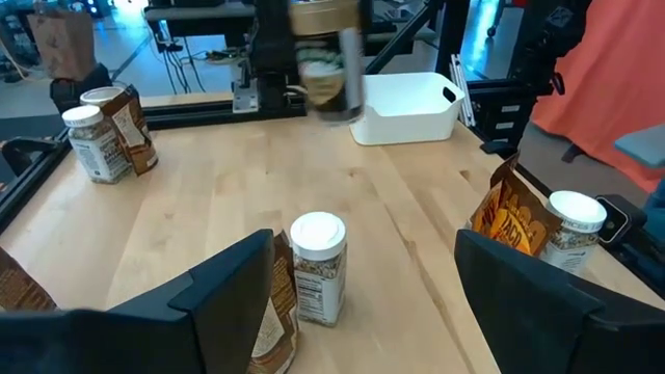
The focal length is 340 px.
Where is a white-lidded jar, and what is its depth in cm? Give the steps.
Location: (94, 138)
Opposite edges: (77, 107), (115, 182)
Apparent span = √((115 − 77)² + (182 − 107)²) = 84 px
Real span ≈ 11.2 cm
Depth = focal length × real span / apparent span = 340 × 11.2 / 84 = 45.3 cm
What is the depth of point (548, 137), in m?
2.233
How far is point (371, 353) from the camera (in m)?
0.297
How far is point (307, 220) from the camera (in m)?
0.279
